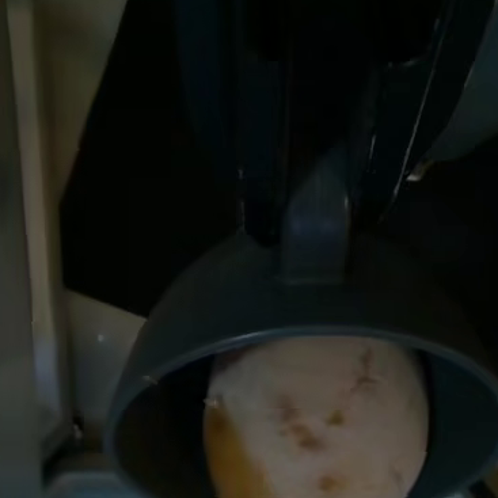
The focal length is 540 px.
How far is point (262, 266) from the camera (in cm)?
9.4
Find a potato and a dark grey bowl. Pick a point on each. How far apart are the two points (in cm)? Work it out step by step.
Potato: at (316, 418), depth ≈ 9.9 cm
Dark grey bowl: at (250, 293), depth ≈ 8.9 cm
Difference in the image plane ≈ 2.6 cm
Depth difference = 9.9 − 8.9 = 1.0 cm
Total distance = √(difference in the image plane² + depth difference²) = √(2.6² + 1.0²) = 2.8 cm
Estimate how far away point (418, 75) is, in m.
0.065
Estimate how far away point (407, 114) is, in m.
0.069
